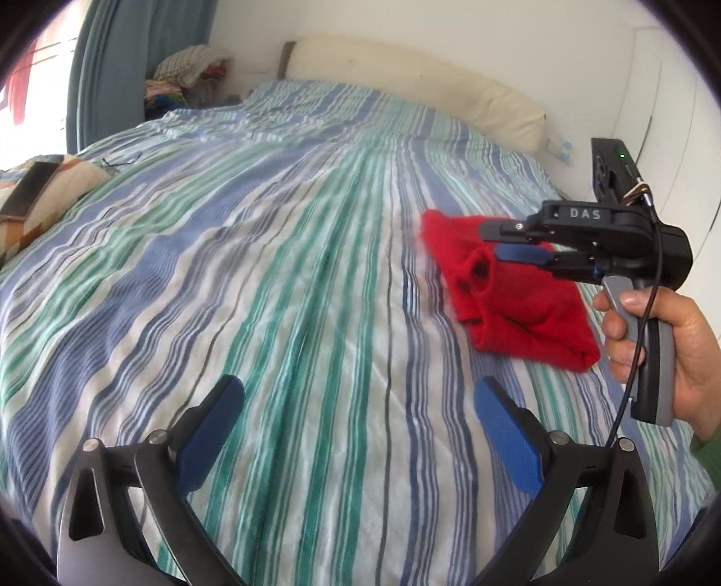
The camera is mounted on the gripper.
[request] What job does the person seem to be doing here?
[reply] Handling or folding a cloth item
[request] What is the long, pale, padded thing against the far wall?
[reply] A cream headboard
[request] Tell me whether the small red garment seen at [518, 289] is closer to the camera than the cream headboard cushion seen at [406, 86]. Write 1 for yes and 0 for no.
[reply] 1
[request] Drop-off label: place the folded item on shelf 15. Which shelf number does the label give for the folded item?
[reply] The label says shelf 15.
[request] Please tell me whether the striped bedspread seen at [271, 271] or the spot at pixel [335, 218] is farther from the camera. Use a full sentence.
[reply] Comparing the spot at pixel [335, 218] and the striped bedspread seen at [271, 271], the more distant object is the spot at pixel [335, 218].
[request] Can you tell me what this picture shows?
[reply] A hand holds a black gripper tool marked DAS by a red piece of fabric on a bed with a blue, green and white striped cover, with another gripper's jaws in the foreground.
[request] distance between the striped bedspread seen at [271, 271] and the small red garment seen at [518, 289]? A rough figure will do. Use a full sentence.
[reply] The 3D distance between the striped bedspread seen at [271, 271] and the small red garment seen at [518, 289] comes to 23 centimetres.
